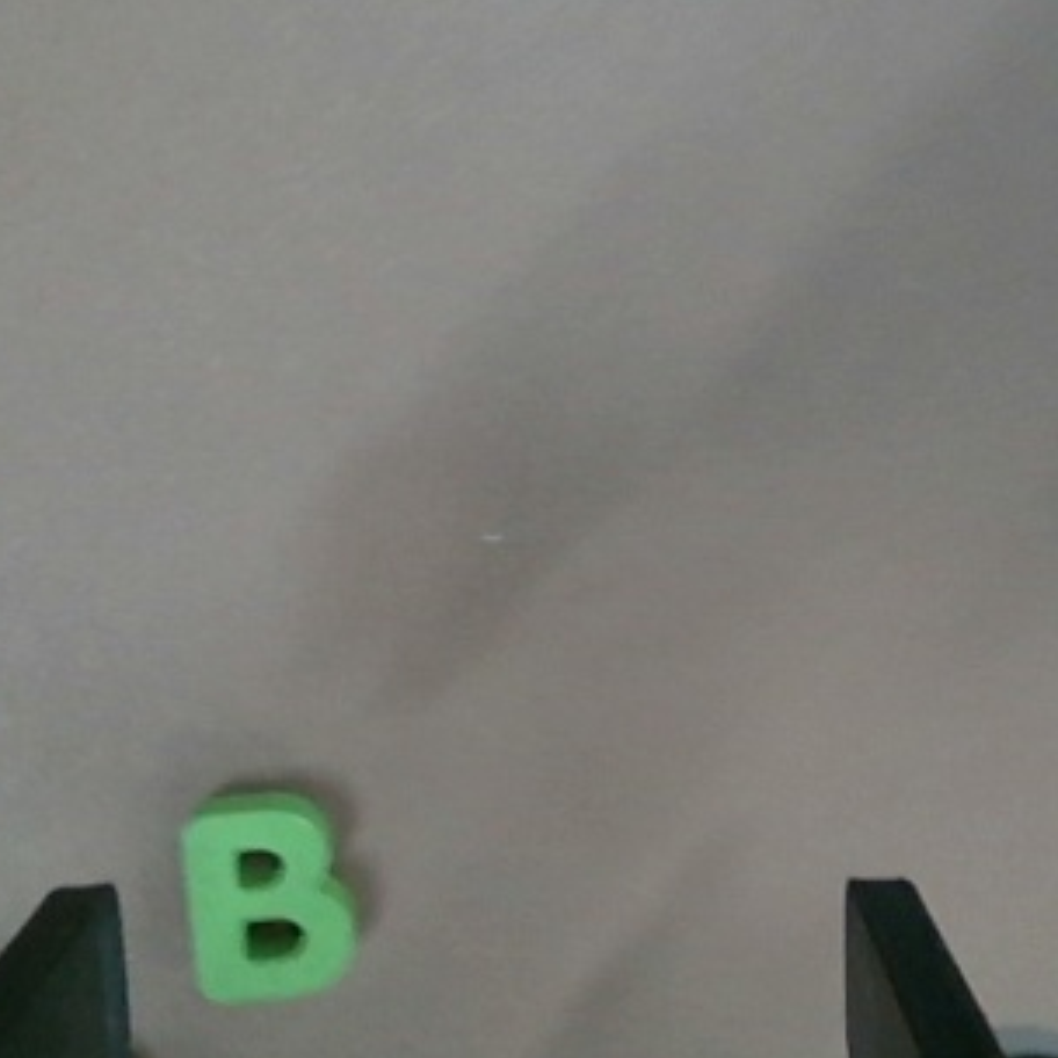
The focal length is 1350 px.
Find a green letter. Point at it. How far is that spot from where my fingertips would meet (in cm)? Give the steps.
Where the fingertips would meet: at (482, 917), depth ≈ 16.4 cm
Green letter: at (273, 917), depth ≈ 21.5 cm
Ahead = object depth − fingertip depth = 21.5 − 16.4 = 5.1 cm
Right of the fingertips ≈ -3.7 cm
Down from the fingertips ≈ 1.9 cm
Total distance = √(ahead² + right² + down²) = √(5.1² + (-3.7)² + 1.9²) = 6.6 cm
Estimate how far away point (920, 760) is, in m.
0.225
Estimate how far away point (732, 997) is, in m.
0.227
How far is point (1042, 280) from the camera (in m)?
0.218
